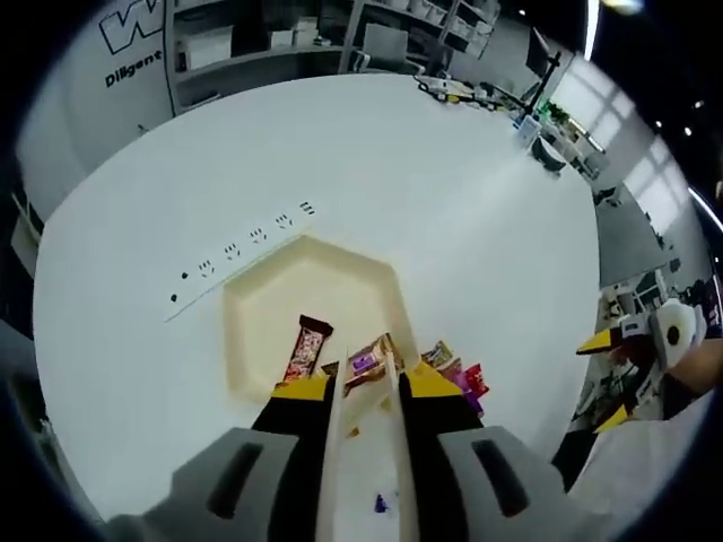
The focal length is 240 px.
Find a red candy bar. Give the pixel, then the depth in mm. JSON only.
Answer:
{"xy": [303, 348], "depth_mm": 228}

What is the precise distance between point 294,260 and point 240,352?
0.416 ft

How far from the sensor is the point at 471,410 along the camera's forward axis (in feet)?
0.228

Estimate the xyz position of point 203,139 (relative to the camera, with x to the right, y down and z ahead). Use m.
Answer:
(-0.365, -0.294, 0.383)

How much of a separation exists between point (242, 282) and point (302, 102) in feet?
1.833

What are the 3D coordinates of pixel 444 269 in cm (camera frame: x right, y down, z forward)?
(11.5, -0.1, 33.8)

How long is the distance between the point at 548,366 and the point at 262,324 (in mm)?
440

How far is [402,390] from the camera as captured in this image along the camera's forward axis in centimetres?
9.2

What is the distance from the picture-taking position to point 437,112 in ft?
2.214

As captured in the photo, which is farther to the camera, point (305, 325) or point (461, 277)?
point (461, 277)

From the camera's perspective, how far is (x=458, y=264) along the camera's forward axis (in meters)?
0.347

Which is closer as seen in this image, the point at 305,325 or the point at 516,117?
the point at 305,325

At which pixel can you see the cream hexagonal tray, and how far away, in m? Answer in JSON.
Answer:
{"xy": [296, 265], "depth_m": 0.282}

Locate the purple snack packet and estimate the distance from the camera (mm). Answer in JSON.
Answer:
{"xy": [368, 363], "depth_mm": 230}

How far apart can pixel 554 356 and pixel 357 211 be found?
0.426 meters

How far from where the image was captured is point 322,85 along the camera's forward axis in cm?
62.2

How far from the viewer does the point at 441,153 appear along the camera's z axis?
0.509 meters

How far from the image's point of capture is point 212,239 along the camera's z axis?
0.920 ft

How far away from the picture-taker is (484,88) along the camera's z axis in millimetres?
974

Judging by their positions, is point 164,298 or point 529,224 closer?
point 164,298
